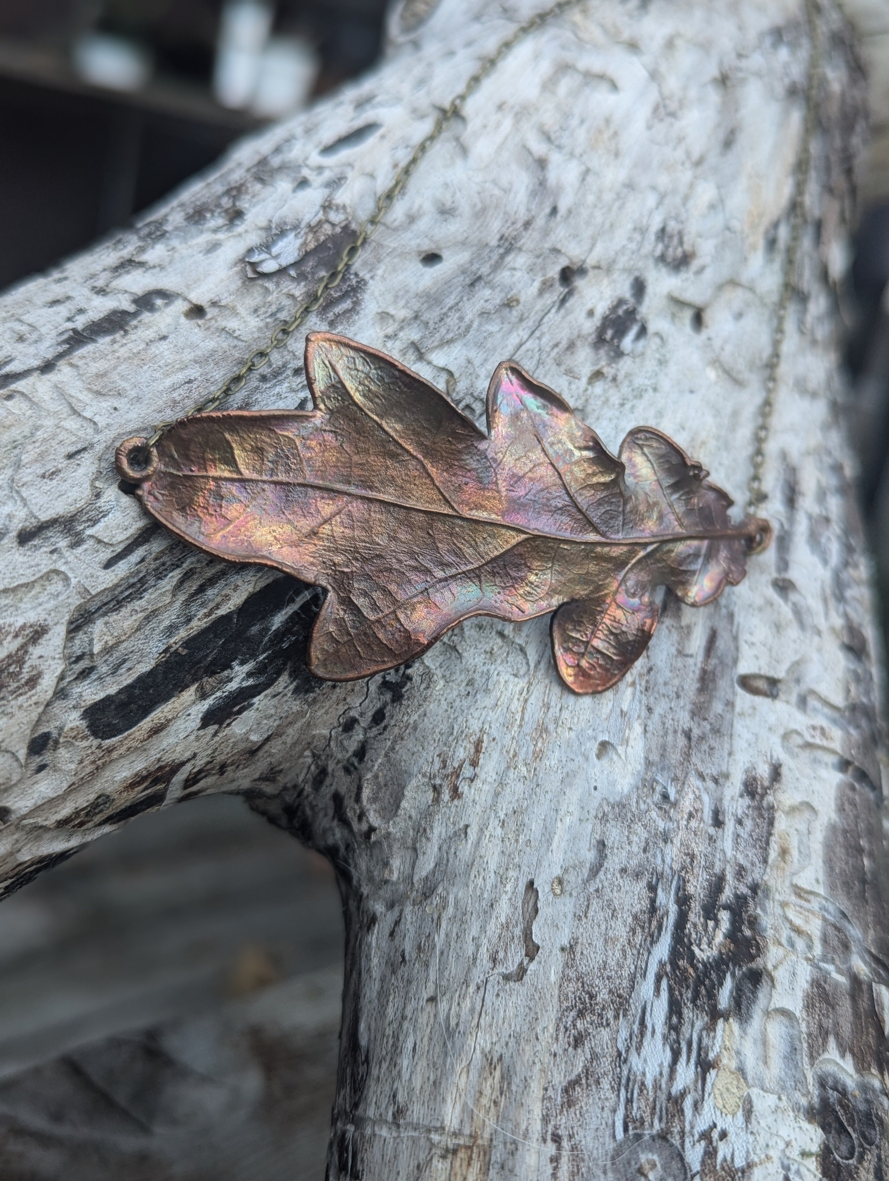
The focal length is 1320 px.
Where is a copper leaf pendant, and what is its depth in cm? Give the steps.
Location: (448, 513)
Edges: (117, 461), (764, 546)
Size in pixels = sqrt((764 - 117)^2 + (546 - 461)^2) = 653 px
True size ≈ 7.3 cm
Distance from the camera = focal length * true size / size in pixels = 1320 * 7.3 / 653 = 14.8 cm
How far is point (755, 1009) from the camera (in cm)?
14.4
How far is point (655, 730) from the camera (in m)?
0.15
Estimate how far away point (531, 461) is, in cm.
15.2
